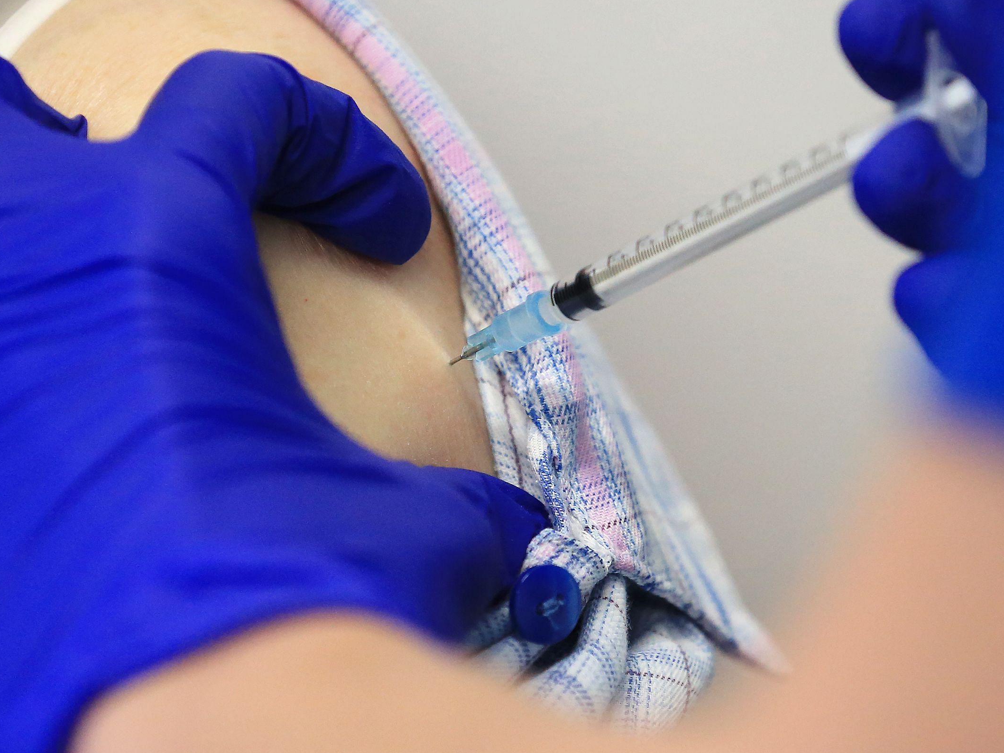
Q: I'd like the distance from the camera to pixel (336, 349). (in centimetres) Number only.
A: 27.2
Q: What's the additional depth of the syringe barrel near (715, 224) compared with pixel (40, 315), in centimetres? Number only.
A: 5.0
Q: In this picture, how far from the camera is the blue nitrile glove near (93, 439), in centimetres? Number only.
A: 19.6
Q: Of the two, pixel (95, 286) and the syringe, which one is farther back?
A: syringe
Q: How far do you reckon the syringe barrel near (715, 224) is from the syringe near (741, 210), in centimetres? Number only.
A: 0.6
Q: What's the distance from my viewpoint to pixel (459, 261), in centimetres? Number only.
A: 32.1
Q: What is the true 3D distance from the blue nitrile glove near (93, 439) to pixel (40, 315), in centimetres? Number only.
A: 3.2
